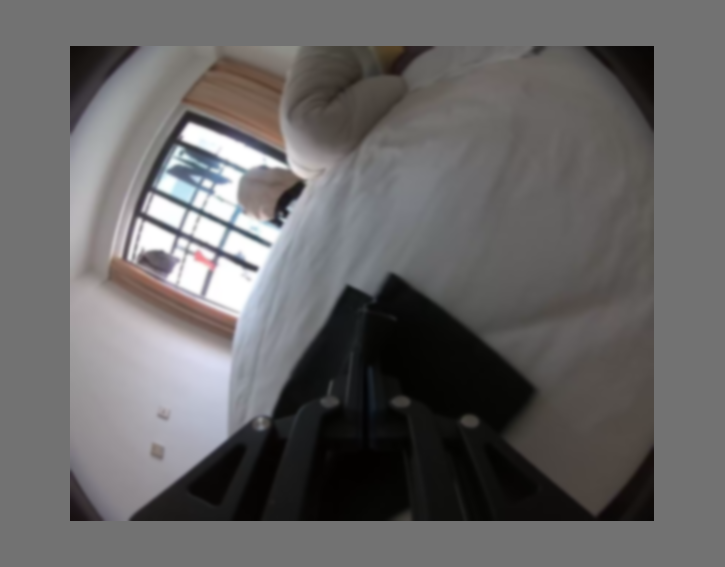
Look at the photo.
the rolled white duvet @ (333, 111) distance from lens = 0.605 meters
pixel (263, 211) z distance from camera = 2.026 meters
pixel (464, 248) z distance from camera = 0.182 meters
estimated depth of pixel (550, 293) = 0.109 meters
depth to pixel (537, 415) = 0.086 meters
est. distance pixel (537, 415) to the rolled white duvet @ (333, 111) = 0.921 meters
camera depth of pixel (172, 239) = 2.478 meters
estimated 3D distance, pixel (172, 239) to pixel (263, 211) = 1.964 meters
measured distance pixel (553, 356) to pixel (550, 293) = 0.040 meters
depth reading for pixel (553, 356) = 0.095 meters
